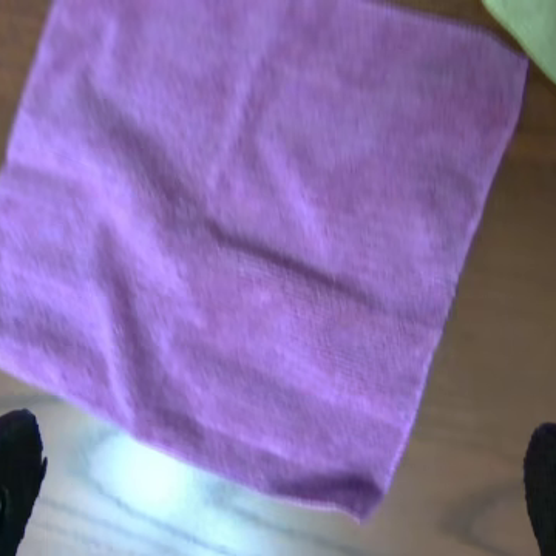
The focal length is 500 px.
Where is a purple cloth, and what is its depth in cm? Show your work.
Pixel: (260, 139)
Endpoints: (11, 141), (454, 288)
Apparent span = sqrt((454 - 11)**2 + (288 - 141)**2) = 467 px
Real span ~ 29.0 cm
Depth = focal length * real span / apparent span = 500 * 29.0 / 467 = 31.0 cm
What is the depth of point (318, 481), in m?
0.293
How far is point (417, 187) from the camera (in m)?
0.291
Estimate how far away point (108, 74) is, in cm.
31.3
